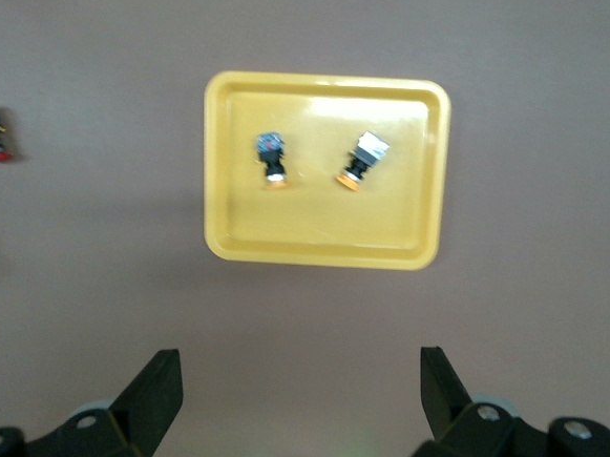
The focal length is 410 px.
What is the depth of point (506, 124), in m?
0.574
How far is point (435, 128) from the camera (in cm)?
56.7
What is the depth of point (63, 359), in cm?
65.5
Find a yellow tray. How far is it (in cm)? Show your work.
Location: (315, 222)
Endpoints: (205, 164), (443, 176)
Span in pixels = sqrt((443 - 205)^2 + (176 - 164)^2) = 238 px
True span ≈ 33.3 cm
Depth = focal length * true span / span in pixels = 410 * 33.3 / 238 = 57.4 cm
